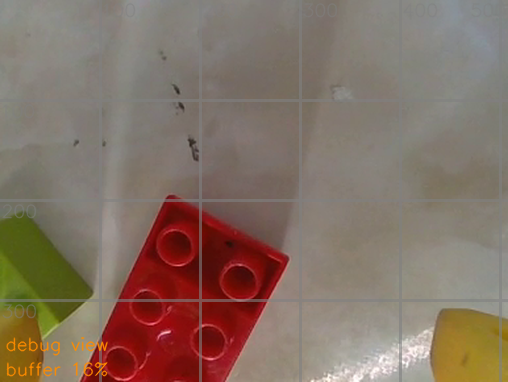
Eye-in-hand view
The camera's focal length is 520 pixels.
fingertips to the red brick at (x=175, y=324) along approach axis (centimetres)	2.1
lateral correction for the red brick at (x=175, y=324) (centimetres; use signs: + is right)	-1.4
